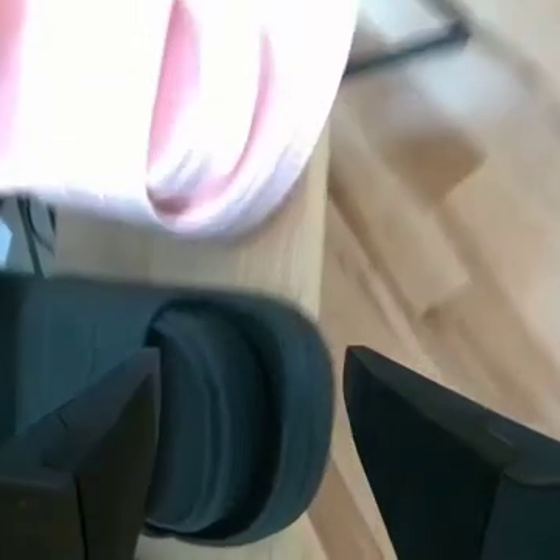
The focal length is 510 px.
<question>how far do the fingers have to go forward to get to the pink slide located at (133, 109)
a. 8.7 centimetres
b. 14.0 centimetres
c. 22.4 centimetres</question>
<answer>a</answer>
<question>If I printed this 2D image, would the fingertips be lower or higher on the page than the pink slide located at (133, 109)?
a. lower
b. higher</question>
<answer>a</answer>
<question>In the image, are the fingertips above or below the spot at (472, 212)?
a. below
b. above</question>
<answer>a</answer>
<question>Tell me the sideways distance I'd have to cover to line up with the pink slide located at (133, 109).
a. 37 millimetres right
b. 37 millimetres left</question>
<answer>b</answer>
